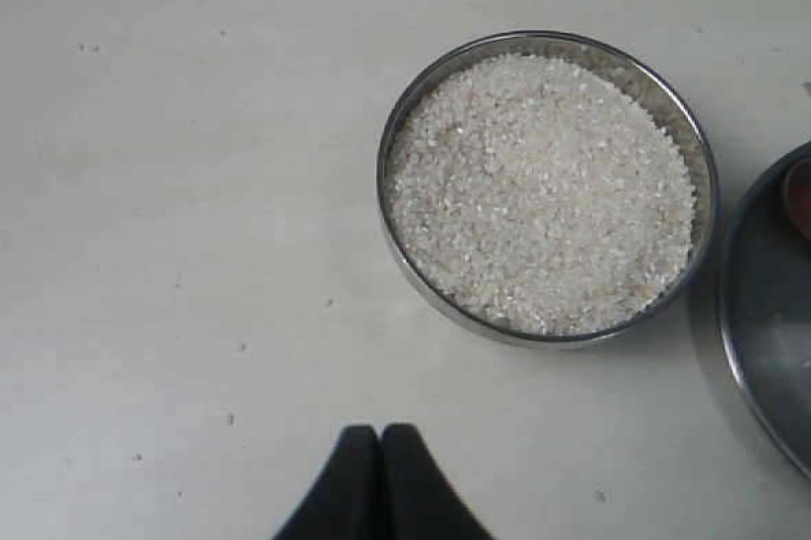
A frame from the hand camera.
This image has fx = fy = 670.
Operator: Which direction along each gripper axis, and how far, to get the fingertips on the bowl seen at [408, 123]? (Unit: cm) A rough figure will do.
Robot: Right by 1 centimetre, up by 4 centimetres and forward by 20 centimetres
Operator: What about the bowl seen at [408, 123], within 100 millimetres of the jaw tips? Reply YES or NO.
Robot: NO
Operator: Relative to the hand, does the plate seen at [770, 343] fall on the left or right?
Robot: Right
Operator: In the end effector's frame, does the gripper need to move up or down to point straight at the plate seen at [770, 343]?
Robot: Down
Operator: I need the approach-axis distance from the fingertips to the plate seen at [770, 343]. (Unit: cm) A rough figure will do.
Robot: 19 centimetres
